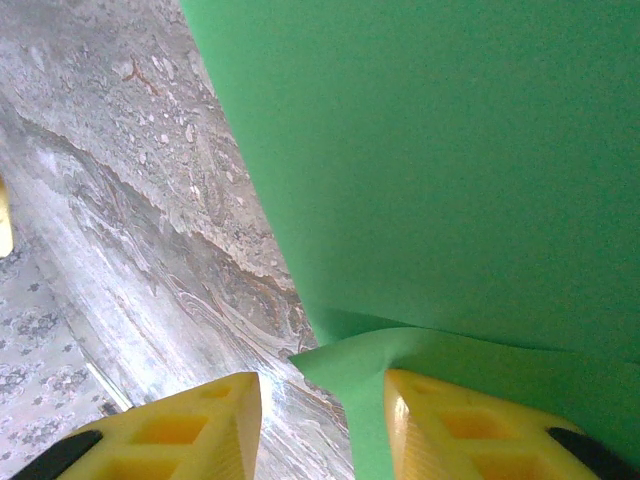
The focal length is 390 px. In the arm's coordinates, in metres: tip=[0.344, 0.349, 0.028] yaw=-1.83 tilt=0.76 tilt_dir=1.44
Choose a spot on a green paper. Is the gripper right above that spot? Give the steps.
Green paper: at (590, 390)
Where the gripper would land: (326, 387)
Offset right in the picture ≈ 0.046 m
Offset up in the picture ≈ 0.027 m
Picture right, in the arm's axes = (cos(yaw), sin(yaw)) = (cos(-1.83), sin(-1.83)) = (-0.256, -0.967)
Picture up, in the arm's axes = (-sin(yaw), cos(yaw)) = (0.967, -0.256)
Move = offset right * picture right + offset up * picture up = 0.046 * (-0.256, -0.967) + 0.027 * (0.967, -0.256) = (0.014, -0.051) m
New position = tip + move = (0.344, 0.349) + (0.014, -0.051) = (0.358, 0.298) m
Distance to move = sqrt(0.014^2 + (-0.051)^2) = 0.053 m
Lined up (within 0.02 m)? 0.053 >= 0.02, so no
